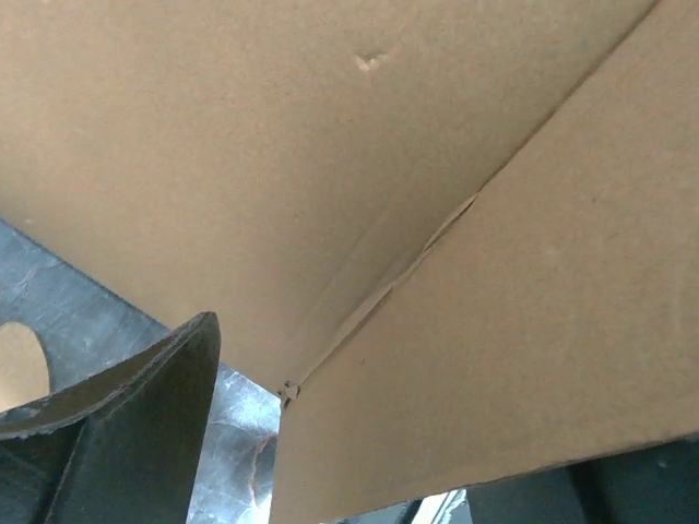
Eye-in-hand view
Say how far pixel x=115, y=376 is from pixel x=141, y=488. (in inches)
0.9 in
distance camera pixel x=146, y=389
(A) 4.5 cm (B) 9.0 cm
(B)
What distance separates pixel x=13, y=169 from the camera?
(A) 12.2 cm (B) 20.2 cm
(B)
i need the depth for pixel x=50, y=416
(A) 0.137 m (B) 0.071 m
(B)
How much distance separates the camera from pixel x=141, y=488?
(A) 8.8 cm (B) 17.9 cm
(A)
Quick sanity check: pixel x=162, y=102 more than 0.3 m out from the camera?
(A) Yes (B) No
(B)
